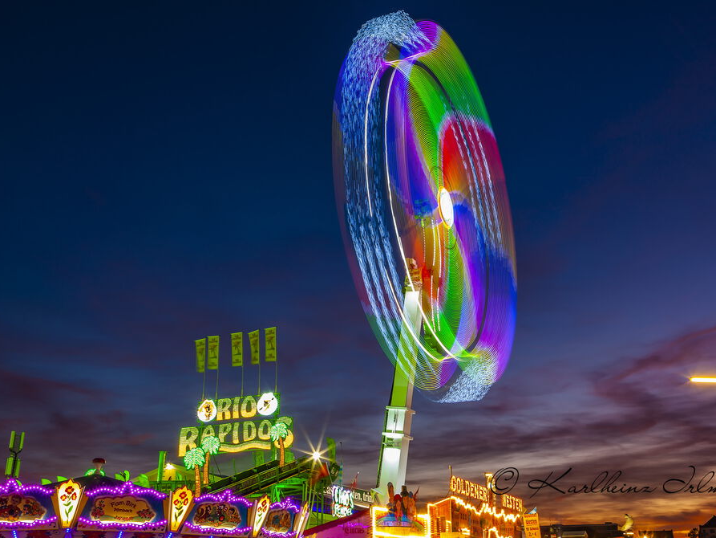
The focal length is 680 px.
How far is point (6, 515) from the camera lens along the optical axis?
2317cm

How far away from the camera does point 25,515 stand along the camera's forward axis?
924 inches

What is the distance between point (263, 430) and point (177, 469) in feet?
30.9

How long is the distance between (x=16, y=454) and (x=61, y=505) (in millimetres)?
11621

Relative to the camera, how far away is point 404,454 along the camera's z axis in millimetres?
30616

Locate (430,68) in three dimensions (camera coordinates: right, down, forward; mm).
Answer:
(3148, -8616, 29400)

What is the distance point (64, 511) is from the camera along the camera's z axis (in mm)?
23894

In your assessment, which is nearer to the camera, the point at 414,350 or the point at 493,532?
the point at 414,350

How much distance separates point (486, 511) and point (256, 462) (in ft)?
65.2

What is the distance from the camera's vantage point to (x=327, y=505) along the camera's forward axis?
45.1 m

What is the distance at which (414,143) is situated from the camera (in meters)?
29.6

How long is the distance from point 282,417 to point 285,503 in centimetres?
2522

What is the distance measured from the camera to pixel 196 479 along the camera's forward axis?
5719 cm

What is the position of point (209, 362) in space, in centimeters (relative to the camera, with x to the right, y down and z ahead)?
(-1411, 889, 6555)

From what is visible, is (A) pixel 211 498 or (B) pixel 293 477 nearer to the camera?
(A) pixel 211 498

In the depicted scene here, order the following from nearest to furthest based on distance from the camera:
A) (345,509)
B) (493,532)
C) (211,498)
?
(211,498) → (345,509) → (493,532)

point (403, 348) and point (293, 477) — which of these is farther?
point (293, 477)

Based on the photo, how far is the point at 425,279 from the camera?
31.4 meters

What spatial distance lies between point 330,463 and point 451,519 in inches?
332

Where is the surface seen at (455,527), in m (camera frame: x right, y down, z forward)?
(5.74, 15.10, 39.97)

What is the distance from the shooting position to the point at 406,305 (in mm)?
31799

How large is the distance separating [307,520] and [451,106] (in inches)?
817

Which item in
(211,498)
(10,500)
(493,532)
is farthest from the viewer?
(493,532)
